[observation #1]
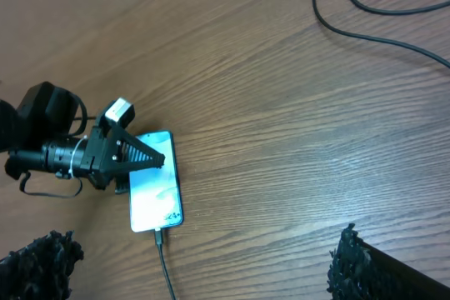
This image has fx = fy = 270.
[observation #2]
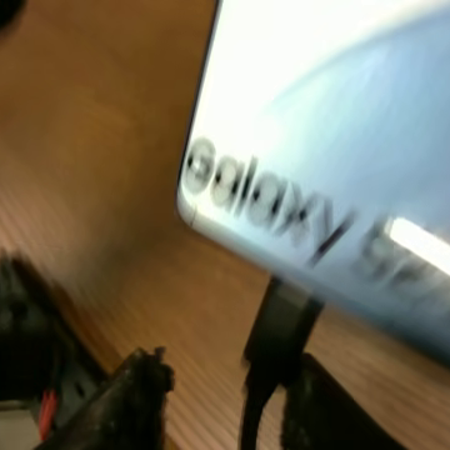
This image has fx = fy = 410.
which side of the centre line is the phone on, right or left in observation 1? left
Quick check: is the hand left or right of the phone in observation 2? left
